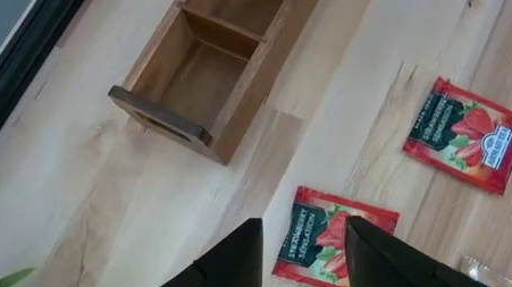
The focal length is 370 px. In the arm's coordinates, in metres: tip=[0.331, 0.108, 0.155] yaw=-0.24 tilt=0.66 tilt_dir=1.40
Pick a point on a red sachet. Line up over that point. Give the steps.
Red sachet: pixel (328, 239)
Going straight down, the gripper lands at: (300, 267)
Gap right in the image ≈ 0.020 m
Gap up in the image ≈ 0.018 m
Image right, in the arm's axes = (cos(yaw), sin(yaw)) = (cos(-0.24), sin(-0.24)) = (0.971, -0.238)
Image up, in the arm's axes = (-sin(yaw), cos(yaw)) = (0.238, 0.971)
Move = gap right × image right + gap up × image up = 0.020 × (0.971, -0.238) + 0.018 × (0.238, 0.971) = (0.024, 0.013) m
Goal = tip + move = (0.331, 0.108) + (0.024, 0.013) = (0.355, 0.121) m
Length of the move = √(0.024² + 0.013²) = 0.027 m
Lined up before the move (within 0.02 m)? 0.027 ≥ 0.02, so no
